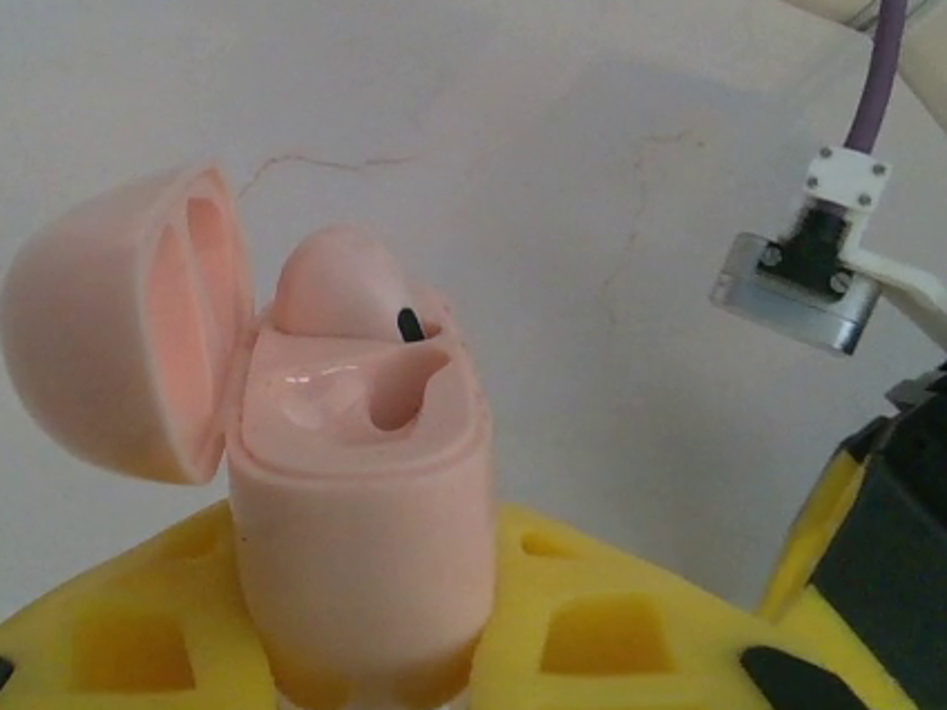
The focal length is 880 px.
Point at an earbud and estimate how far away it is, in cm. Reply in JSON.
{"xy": [345, 289], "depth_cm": 8.2}
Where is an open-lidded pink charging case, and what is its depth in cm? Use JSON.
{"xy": [349, 425], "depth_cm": 7.1}
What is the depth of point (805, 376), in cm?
41.8
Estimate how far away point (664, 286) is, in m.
0.404
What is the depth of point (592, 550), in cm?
7.7
